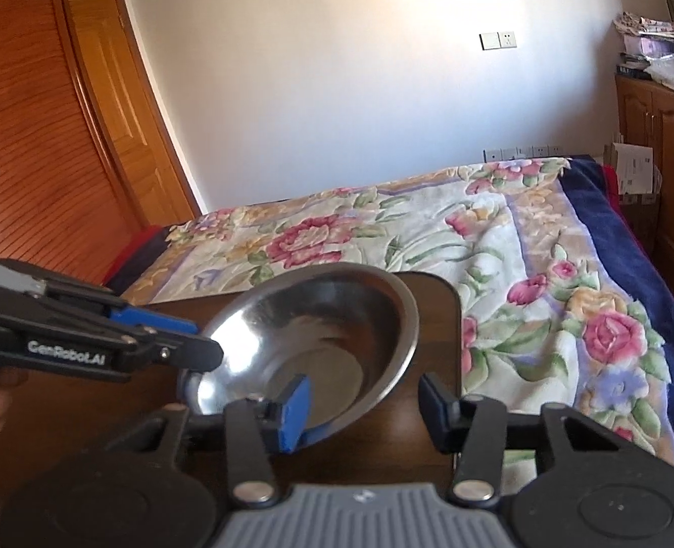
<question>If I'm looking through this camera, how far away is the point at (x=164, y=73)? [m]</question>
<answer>Roughly 1.89 metres from the viewpoint.</answer>
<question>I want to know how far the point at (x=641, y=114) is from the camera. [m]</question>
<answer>1.10 metres or so.</answer>
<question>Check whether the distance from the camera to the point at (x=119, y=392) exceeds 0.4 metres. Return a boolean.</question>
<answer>false</answer>
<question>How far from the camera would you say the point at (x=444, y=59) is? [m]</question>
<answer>The depth is 1.52 metres.</answer>
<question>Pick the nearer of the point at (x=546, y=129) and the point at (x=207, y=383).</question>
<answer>The point at (x=207, y=383) is closer.</answer>
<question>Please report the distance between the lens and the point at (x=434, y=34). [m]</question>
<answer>Roughly 1.46 metres.</answer>
